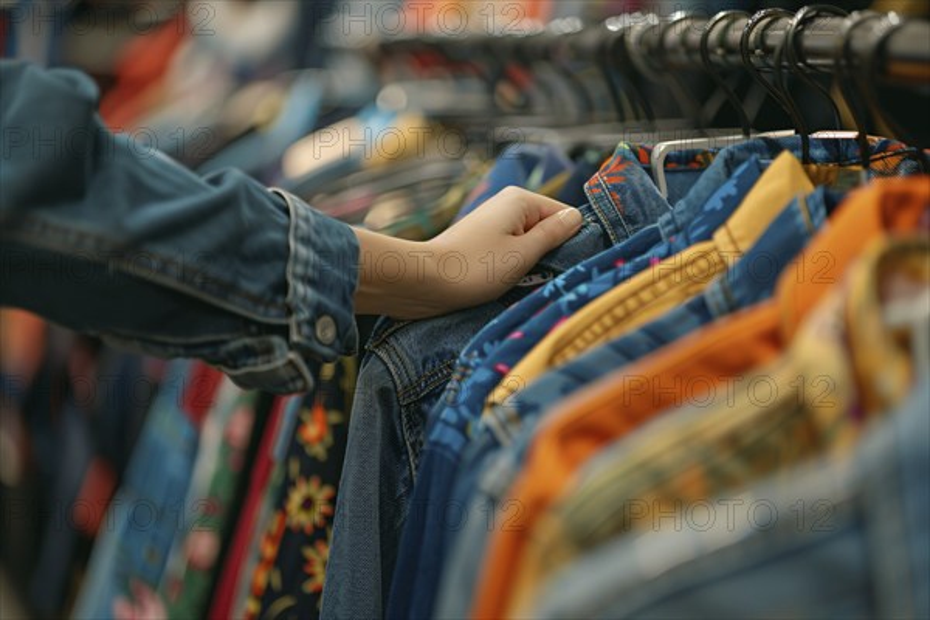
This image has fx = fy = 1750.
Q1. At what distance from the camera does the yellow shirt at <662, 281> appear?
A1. Around 124 centimeters.

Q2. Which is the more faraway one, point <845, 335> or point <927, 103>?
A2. The more distant is point <927, 103>.

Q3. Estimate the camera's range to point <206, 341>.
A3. 132 centimeters.

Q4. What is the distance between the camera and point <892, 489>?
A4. The depth is 97 centimeters.

